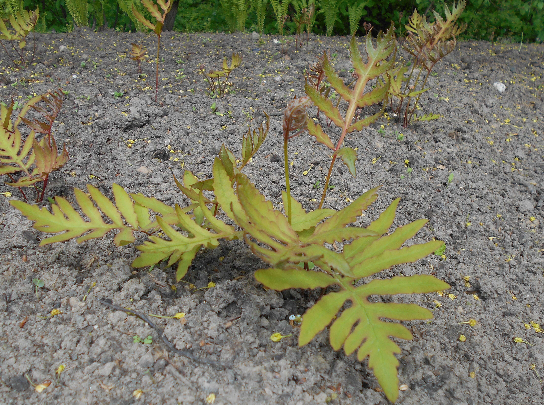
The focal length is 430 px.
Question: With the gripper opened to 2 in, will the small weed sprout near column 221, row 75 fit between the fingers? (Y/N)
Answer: N

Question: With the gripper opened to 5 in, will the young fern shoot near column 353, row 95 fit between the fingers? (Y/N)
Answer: Y

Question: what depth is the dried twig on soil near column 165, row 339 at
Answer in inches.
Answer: About 17.9 in

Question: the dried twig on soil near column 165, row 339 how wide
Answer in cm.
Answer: About 0.5 cm

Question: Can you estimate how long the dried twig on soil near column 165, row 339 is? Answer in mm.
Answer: About 157 mm

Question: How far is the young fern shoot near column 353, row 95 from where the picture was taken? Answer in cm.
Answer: About 54.0 cm

